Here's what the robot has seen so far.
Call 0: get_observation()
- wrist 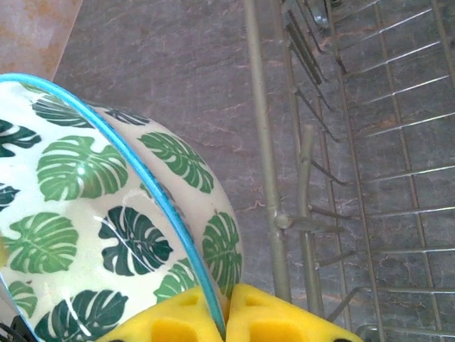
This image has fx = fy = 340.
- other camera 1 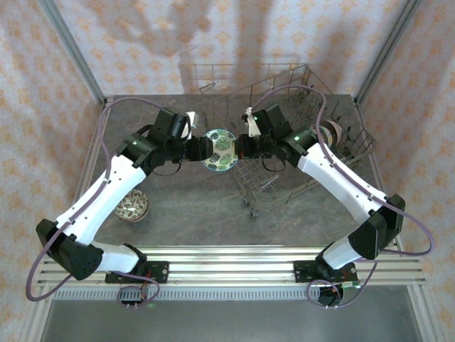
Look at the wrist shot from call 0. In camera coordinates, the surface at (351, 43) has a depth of 35 centimeters.
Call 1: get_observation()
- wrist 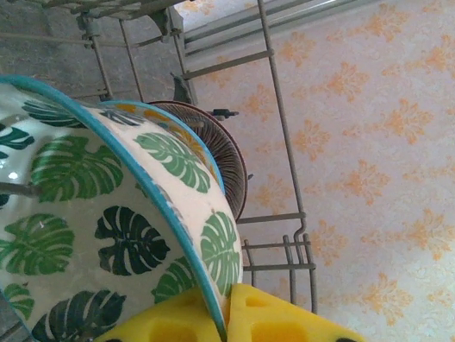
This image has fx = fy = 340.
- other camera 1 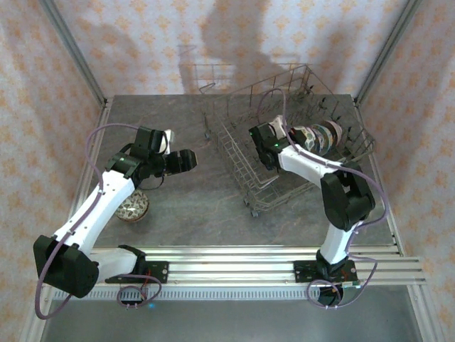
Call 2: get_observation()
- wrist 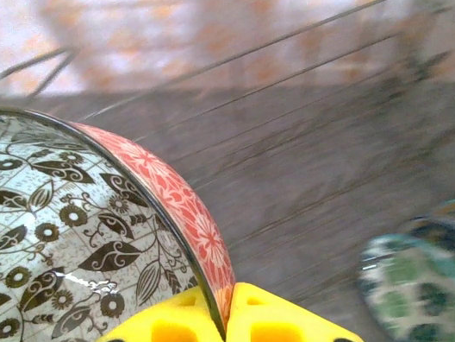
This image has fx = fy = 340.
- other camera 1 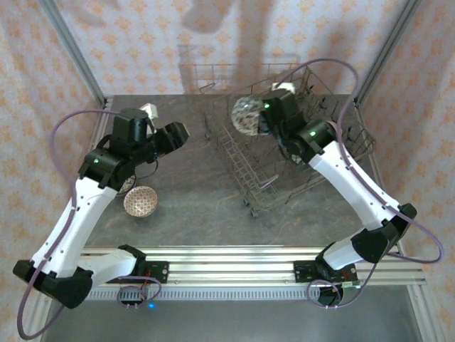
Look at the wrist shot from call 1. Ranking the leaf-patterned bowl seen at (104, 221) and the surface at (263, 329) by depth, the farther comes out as the leaf-patterned bowl seen at (104, 221).
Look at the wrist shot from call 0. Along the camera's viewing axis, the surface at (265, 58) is 39 centimeters out.
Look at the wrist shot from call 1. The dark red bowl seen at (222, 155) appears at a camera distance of 23 centimeters.
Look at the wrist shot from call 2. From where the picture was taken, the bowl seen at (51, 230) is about 14 centimeters away.
